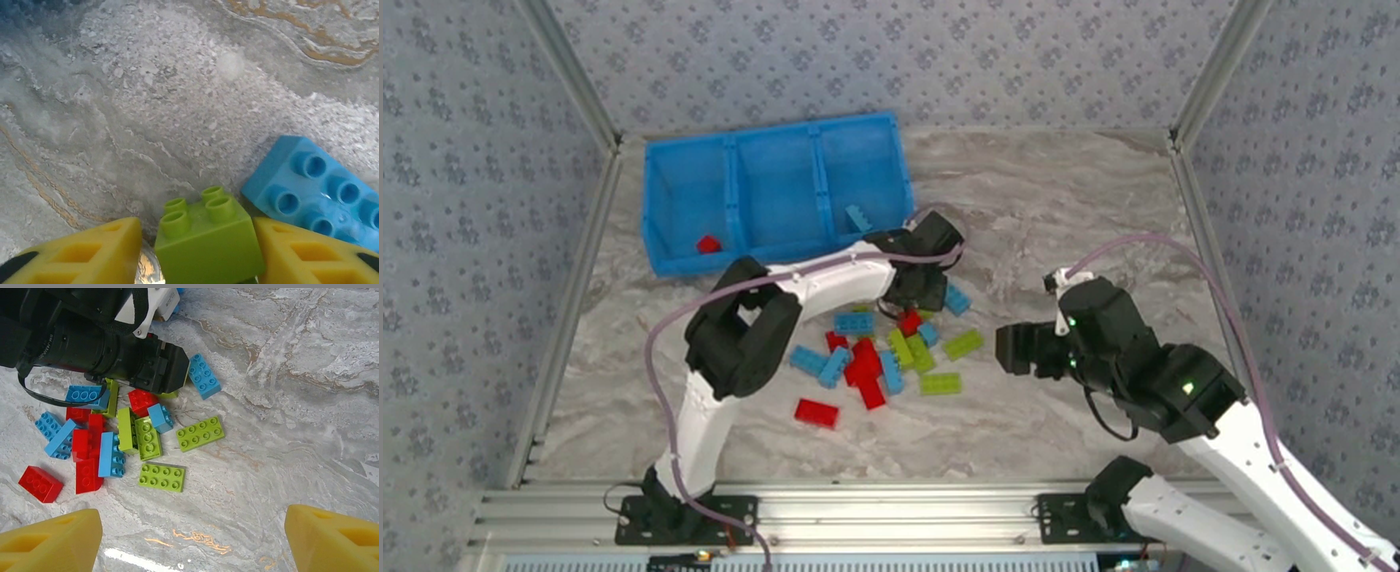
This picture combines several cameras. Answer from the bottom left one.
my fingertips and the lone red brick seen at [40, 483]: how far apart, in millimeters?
351 millimetres

